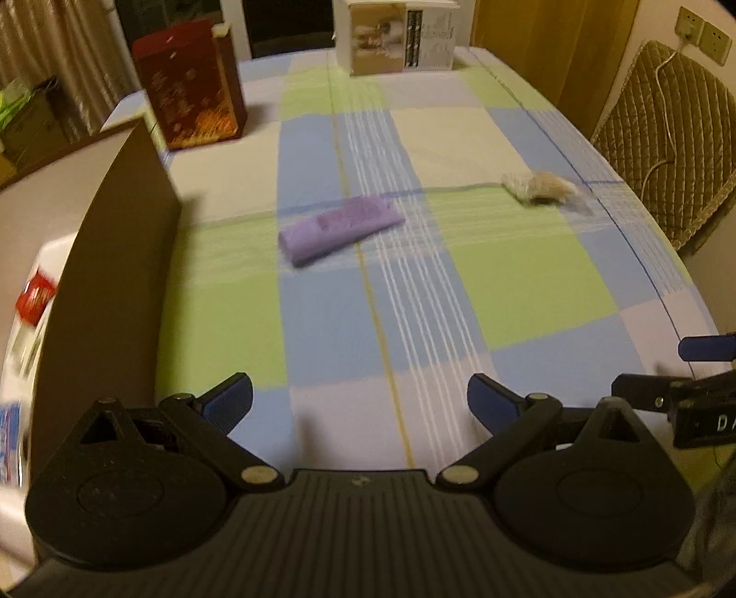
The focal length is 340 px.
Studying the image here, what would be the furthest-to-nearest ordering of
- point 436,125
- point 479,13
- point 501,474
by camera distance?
point 479,13, point 436,125, point 501,474

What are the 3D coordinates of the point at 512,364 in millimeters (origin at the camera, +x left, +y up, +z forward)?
(-113, -52, 239)

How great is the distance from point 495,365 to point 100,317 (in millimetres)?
274

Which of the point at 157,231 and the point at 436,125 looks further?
the point at 436,125

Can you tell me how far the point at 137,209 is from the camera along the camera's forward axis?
0.229m

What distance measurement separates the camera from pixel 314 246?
0.912 ft

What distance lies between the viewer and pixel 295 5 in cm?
138.4

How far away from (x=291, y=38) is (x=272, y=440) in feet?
6.919

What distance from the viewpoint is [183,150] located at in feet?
1.284

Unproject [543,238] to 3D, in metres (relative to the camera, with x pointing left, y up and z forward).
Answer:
(-0.178, 0.055, 0.303)

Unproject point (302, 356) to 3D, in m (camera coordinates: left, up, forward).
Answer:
(0.044, -0.045, 0.245)

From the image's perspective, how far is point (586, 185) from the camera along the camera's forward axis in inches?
13.84

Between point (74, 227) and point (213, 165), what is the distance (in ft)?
0.646

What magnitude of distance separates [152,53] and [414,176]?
1.111ft

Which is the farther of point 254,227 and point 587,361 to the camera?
point 254,227

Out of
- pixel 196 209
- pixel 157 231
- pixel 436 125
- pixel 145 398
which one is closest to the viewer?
pixel 145 398

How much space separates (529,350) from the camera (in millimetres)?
245

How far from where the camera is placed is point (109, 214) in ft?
0.614

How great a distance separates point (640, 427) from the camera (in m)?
0.065

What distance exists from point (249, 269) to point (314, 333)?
0.283 feet

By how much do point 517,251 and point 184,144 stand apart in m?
0.419

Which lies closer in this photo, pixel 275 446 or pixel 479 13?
pixel 275 446

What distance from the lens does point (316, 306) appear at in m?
0.267
